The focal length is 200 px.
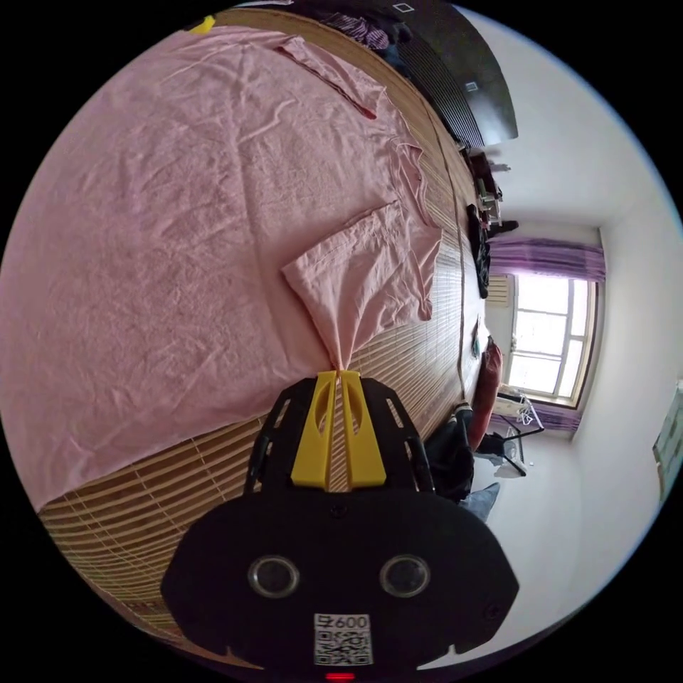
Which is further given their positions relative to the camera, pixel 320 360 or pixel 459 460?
pixel 459 460

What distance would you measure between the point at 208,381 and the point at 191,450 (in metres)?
0.108

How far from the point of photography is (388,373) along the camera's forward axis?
1.732 feet

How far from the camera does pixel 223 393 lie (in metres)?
0.232

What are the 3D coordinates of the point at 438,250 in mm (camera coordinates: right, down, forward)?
(357, -359, 608)

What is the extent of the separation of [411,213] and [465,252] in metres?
0.875

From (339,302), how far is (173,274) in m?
0.260

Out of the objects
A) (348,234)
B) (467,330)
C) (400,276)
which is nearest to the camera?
(348,234)

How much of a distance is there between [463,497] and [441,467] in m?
0.244

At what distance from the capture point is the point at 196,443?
0.218 meters

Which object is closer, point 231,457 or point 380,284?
point 231,457

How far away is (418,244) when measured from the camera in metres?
0.538

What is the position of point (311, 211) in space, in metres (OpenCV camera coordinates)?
(-0.042, -0.229, 0.280)

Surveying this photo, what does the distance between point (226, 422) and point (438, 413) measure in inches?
36.35

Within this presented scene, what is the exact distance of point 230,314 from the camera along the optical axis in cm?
22.7

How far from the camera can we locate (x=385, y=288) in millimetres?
442

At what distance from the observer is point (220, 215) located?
0.623ft

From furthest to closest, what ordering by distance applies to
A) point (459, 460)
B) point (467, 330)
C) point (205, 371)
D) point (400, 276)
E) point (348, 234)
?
point (467, 330), point (459, 460), point (400, 276), point (348, 234), point (205, 371)

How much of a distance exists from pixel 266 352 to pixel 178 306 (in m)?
0.129

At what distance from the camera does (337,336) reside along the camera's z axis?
34.3cm

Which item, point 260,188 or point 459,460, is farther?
point 459,460

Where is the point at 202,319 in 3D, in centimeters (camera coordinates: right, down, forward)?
(-15.8, -3.9, 20.2)

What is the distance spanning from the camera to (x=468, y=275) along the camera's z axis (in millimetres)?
1141
